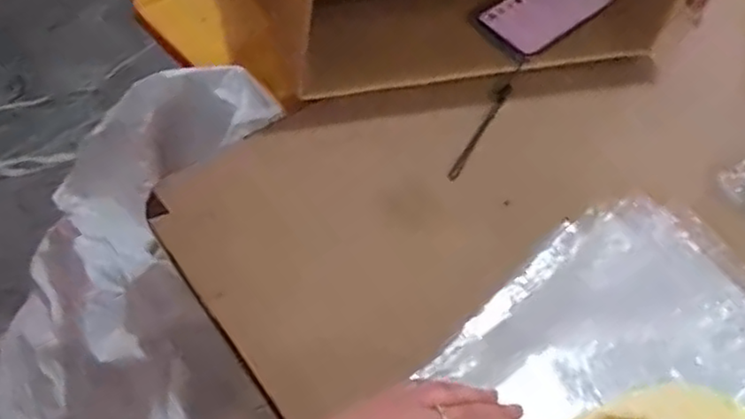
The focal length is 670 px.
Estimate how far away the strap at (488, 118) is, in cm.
66.9
